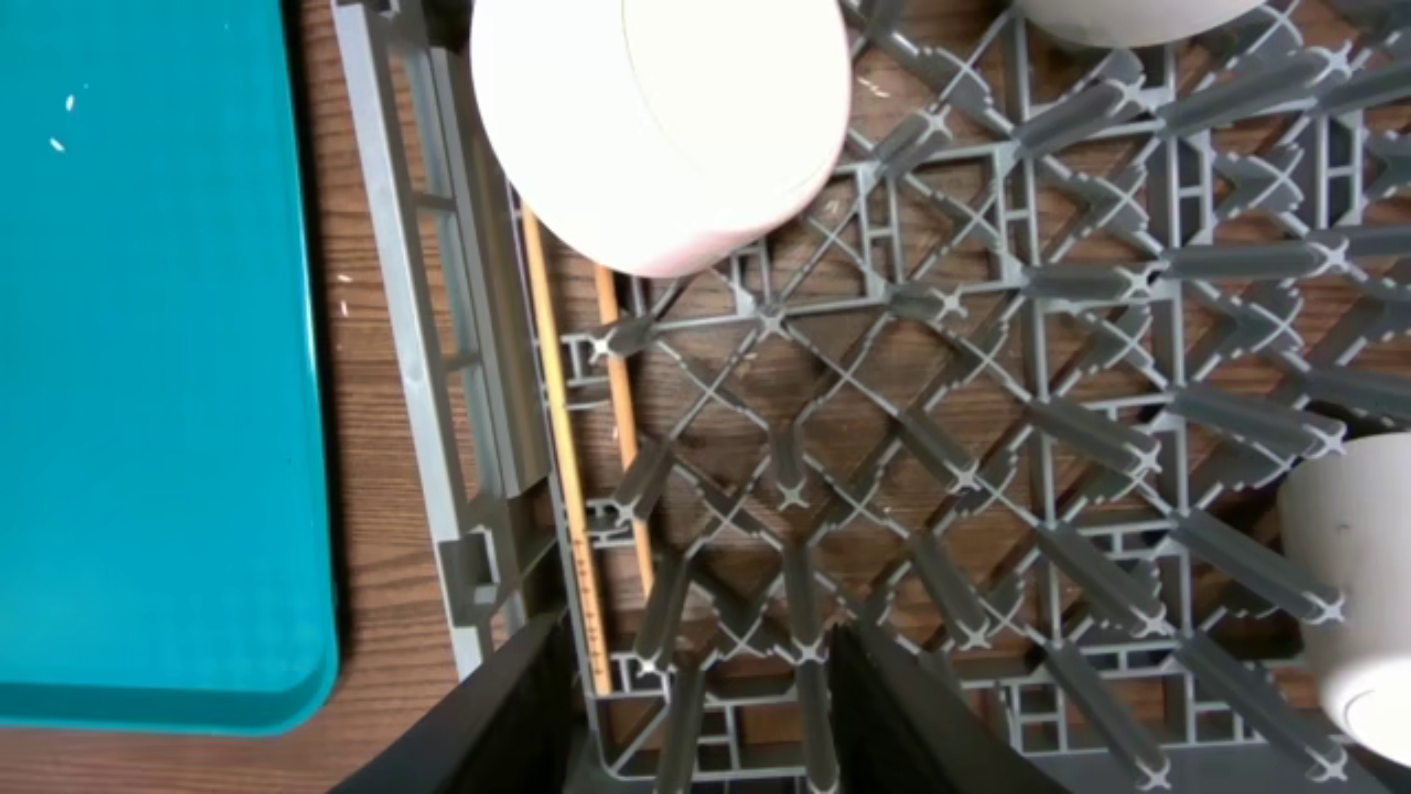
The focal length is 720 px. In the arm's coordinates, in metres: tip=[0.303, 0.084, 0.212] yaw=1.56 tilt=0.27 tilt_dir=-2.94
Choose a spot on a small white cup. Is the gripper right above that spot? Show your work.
Small white cup: at (669, 102)
Spot straight below the gripper: (730, 395)
Offset right in the image ≈ -0.015 m
Offset up in the image ≈ 0.092 m
Image right, in the arm's axes = (cos(yaw), sin(yaw)) = (cos(1.56), sin(1.56)) = (0.011, 1.000)
Image up, in the arm's axes = (-sin(yaw), cos(yaw)) = (-1.000, 0.011)
Move = offset right · image right + offset up · image up = -0.015 · (0.011, 1.000) + 0.092 · (-1.000, 0.011) = (-0.092, -0.014) m
Target = tip + move = (0.303, 0.084) + (-0.092, -0.014) = (0.211, 0.070) m
Distance to move = √((-0.092)² + (-0.014)²) = 0.093 m
Lined up (within 0.02 m)? 0.093 ≥ 0.02, so no
